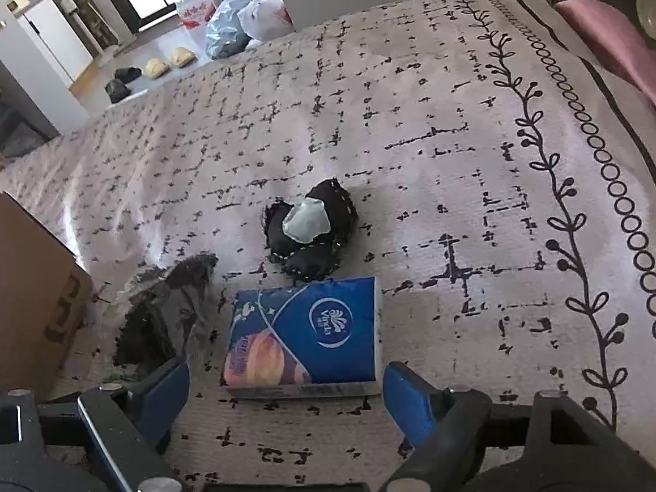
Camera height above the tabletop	6.5 inches
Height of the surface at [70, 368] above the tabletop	0.6 inches
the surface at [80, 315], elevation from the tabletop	0.7 inches
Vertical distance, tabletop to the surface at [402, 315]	0.0 inches
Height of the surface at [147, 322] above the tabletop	1.4 inches
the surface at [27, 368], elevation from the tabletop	1.8 inches
